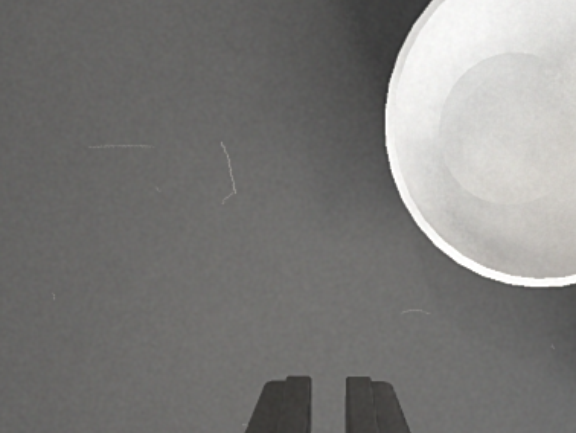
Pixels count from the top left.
The distance of the surface at (459, 403) from the bowl located at (549, 115) is about thirteen centimetres.
The distance of the surface at (307, 241) from the surface at (389, 66) is about eight centimetres.
The distance of the surface at (84, 295) from the surface at (76, 109) is about eight centimetres.
The distance of the surface at (374, 179) from the surface at (130, 173) is about ten centimetres.
The surface at (459, 403) sits twenty-four centimetres from the camera.
The camera is separated from the bowl located at (549, 115) by twenty-three centimetres.
